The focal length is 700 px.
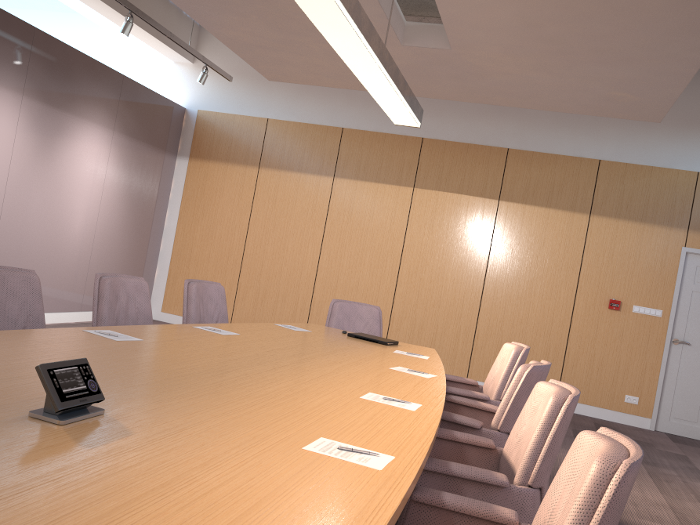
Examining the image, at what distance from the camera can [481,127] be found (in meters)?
8.78

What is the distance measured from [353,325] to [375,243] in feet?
10.1

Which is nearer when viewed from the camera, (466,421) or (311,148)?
(466,421)

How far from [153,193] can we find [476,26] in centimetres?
579

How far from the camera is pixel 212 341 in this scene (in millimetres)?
3642

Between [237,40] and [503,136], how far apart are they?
383 cm

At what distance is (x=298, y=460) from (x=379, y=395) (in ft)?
3.83

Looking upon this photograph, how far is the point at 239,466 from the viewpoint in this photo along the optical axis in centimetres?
168

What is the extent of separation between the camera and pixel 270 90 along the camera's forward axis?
9.53 meters

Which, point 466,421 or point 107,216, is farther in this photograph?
point 107,216

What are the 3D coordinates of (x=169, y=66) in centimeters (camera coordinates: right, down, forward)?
(-258, -279, 986)

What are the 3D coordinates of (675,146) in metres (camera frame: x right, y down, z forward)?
(3.80, -1.36, 8.19)

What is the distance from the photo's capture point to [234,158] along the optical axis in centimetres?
961

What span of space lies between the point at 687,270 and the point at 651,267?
1.28 feet

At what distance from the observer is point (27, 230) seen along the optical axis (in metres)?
7.24

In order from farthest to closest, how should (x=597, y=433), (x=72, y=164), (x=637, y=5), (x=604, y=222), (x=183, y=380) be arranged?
(x=604, y=222), (x=72, y=164), (x=637, y=5), (x=183, y=380), (x=597, y=433)

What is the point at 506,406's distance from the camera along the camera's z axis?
3.47m

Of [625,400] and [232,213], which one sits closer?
[625,400]

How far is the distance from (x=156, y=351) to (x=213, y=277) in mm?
6655

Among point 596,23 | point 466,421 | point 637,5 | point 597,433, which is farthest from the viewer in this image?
point 596,23

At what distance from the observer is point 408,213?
895 cm

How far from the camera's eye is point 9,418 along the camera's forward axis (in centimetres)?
173

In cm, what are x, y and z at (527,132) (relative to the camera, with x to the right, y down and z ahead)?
(220, -161, 863)
